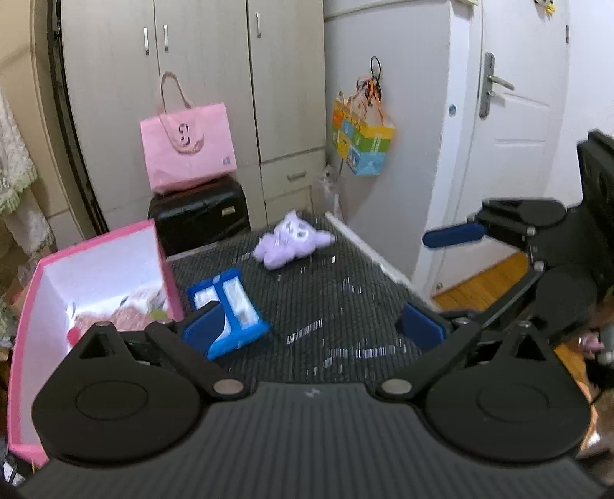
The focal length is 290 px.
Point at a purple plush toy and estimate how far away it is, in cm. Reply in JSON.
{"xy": [292, 240], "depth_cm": 43.4}
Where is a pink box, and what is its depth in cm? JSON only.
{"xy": [103, 269], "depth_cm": 33.6}
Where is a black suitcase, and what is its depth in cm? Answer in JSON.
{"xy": [207, 213], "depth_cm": 92.7}
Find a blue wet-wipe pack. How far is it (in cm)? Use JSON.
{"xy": [244, 326], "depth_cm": 32.2}
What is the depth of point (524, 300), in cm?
12.6
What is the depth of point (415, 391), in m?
0.057
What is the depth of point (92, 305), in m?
0.345
